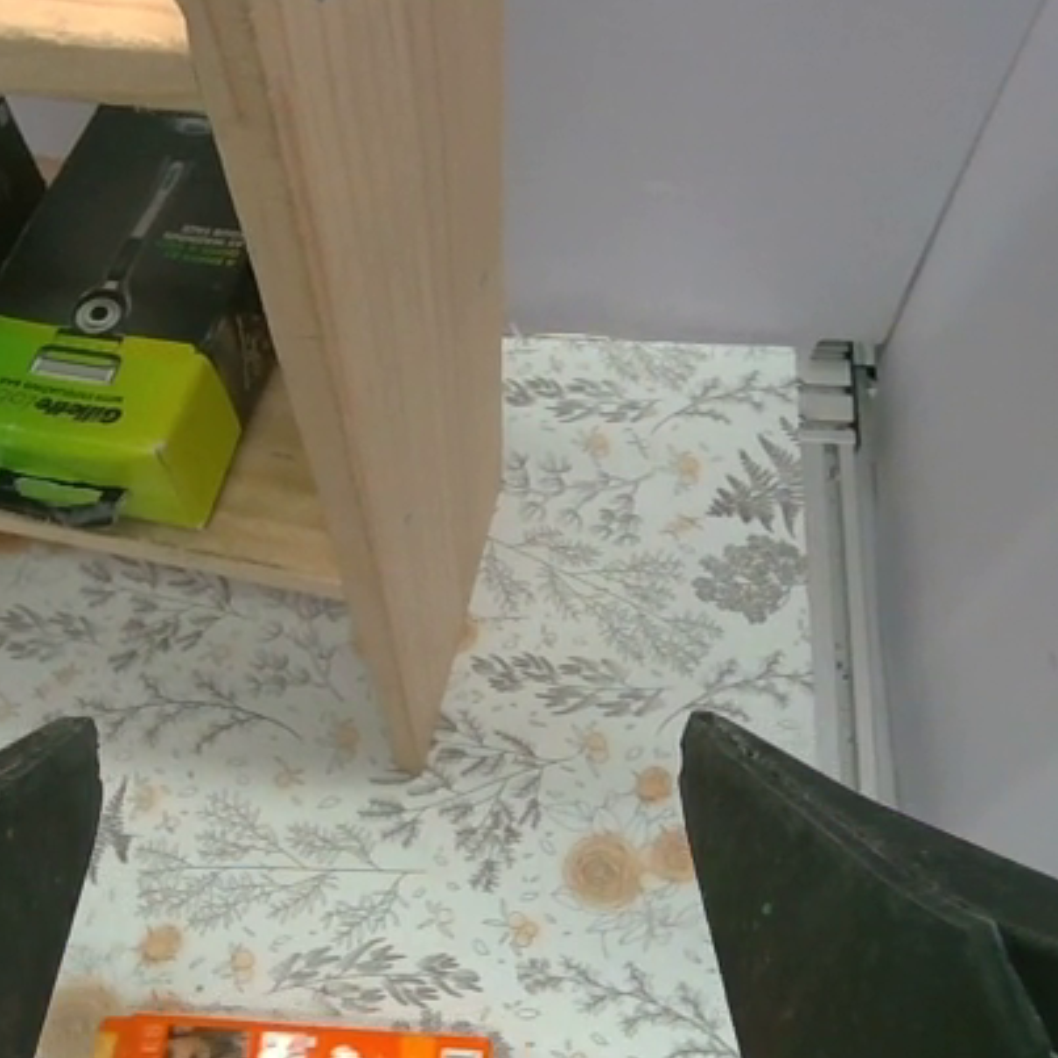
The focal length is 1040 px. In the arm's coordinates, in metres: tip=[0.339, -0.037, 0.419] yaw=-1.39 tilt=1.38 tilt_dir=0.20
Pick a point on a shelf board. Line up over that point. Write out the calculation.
Shelf board: at (93, 32)
Spot straight below the gripper: (468, 1047)
Offset right in the image ≈ -0.058 m
Offset up in the image ≈ 0.141 m
Image right, in the arm's axes = (cos(yaw), sin(yaw)) = (cos(-1.39), sin(-1.39)) = (0.180, -0.984)
Image up, in the arm's axes = (-sin(yaw), cos(yaw)) = (0.984, 0.180)
Move = offset right * image right + offset up * image up = -0.058 * (0.180, -0.984) + 0.141 * (0.984, 0.180) = (0.128, 0.082) m
New position = tip + move = (0.339, -0.037) + (0.128, 0.082) = (0.467, 0.045) m
Length of the move = sqrt(0.128^2 + 0.082^2) = 0.152 m
Lined up already (within 0.02 m)? 0.152 >= 0.02, so no
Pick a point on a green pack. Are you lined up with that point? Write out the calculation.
Green pack: at (93, 400)
Spot straight below the gripper: (468, 1047)
Offset right in the image ≈ -0.121 m
Offset up in the image ≈ 0.188 m
Image right, in the arm's axes = (cos(yaw), sin(yaw)) = (cos(-1.39), sin(-1.39)) = (0.180, -0.984)
Image up, in the arm's axes = (-sin(yaw), cos(yaw)) = (0.984, 0.180)
Move = offset right * image right + offset up * image up = -0.121 * (0.180, -0.984) + 0.188 * (0.984, 0.180) = (0.163, 0.153) m
New position = tip + move = (0.339, -0.037) + (0.163, 0.153) = (0.502, 0.116) m
Length of the move = sqrt(0.163^2 + 0.153^2) = 0.224 m
Lined up (within 0.02 m)? 0.224 >= 0.02, so no
